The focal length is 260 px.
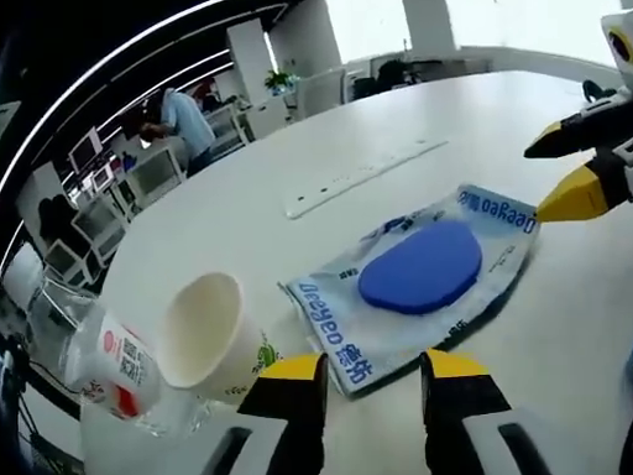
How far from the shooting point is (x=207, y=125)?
2.142m

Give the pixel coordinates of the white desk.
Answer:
(315,162)

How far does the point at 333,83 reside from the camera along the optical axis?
1.575m

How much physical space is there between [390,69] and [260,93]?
11.961ft

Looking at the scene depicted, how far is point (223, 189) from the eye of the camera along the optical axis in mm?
541

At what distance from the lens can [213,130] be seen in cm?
251.9

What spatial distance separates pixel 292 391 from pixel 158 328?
0.105 metres

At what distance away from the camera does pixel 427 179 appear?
1.000 feet

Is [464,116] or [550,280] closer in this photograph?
[550,280]

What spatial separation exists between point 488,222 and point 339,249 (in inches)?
5.79

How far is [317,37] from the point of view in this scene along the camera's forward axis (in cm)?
372.2

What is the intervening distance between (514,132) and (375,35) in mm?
3530

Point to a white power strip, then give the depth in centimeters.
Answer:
(359, 165), 40.1 centimeters

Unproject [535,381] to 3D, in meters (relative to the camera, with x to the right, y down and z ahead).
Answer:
(0.127, 0.089, 0.097)

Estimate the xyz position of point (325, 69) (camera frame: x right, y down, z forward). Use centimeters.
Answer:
(3.4, -303.5, 406.8)

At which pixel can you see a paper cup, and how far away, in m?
[209,338], 0.141 m

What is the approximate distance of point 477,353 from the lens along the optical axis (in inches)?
5.19

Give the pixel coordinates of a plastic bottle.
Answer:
(111, 366)

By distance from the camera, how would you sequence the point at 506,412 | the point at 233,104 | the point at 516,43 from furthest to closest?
1. the point at 233,104
2. the point at 516,43
3. the point at 506,412

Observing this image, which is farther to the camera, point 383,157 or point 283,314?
point 383,157

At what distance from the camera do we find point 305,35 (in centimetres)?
394.8
